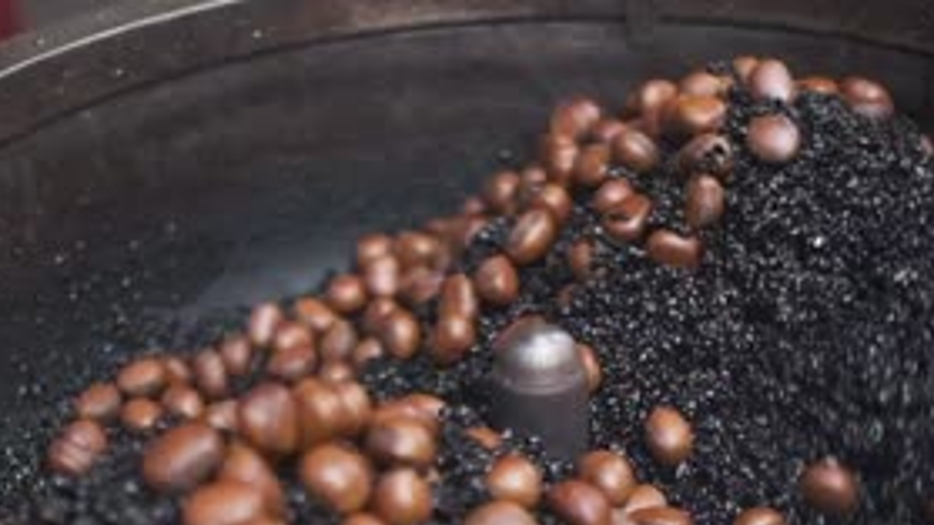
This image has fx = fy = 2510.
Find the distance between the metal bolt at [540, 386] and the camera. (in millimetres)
1101mm.
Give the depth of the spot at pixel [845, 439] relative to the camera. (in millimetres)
1143mm.
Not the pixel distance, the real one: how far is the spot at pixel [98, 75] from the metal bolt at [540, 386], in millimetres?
254mm.
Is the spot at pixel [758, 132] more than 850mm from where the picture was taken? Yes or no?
Yes.
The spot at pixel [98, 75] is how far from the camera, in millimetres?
1154mm.
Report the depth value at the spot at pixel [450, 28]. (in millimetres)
1232mm.
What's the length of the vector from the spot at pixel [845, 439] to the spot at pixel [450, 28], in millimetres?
285mm.
